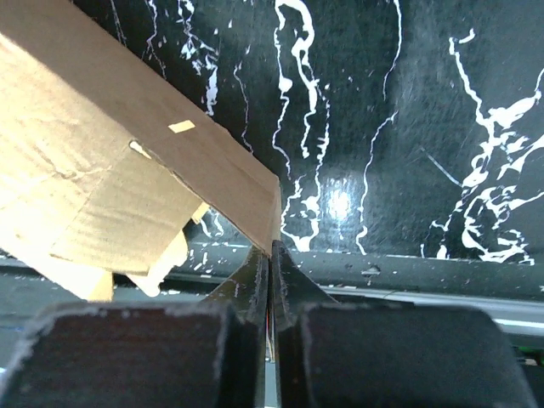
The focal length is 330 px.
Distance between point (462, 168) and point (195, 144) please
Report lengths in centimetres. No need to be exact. 14cm
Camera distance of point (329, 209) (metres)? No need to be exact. 0.20m
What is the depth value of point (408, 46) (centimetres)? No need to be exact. 16cm
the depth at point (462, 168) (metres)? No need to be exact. 0.18m
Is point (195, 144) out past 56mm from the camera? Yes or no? yes
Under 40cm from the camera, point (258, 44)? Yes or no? yes
